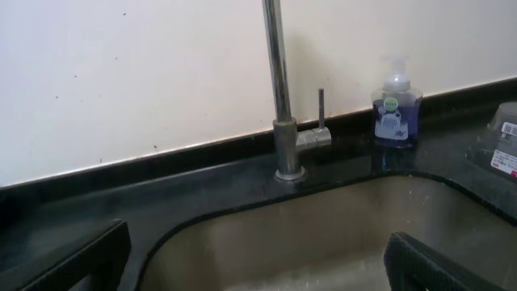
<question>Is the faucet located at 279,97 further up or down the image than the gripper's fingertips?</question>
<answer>In the image, the faucet located at 279,97 appears further up.</answer>
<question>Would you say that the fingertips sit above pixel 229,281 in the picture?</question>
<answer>Yes.</answer>
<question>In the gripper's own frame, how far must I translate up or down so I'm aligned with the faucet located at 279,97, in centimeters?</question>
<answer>The up/down offset of the faucet located at 279,97 from the tool axis, in the gripper's own frame, is 4.7 centimeters down.</answer>
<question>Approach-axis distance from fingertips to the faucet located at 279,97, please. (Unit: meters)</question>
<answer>Approx. 0.323 meters.</answer>
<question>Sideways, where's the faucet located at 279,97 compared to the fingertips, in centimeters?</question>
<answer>For the faucet located at 279,97: 2.7 centimeters to the right.</answer>
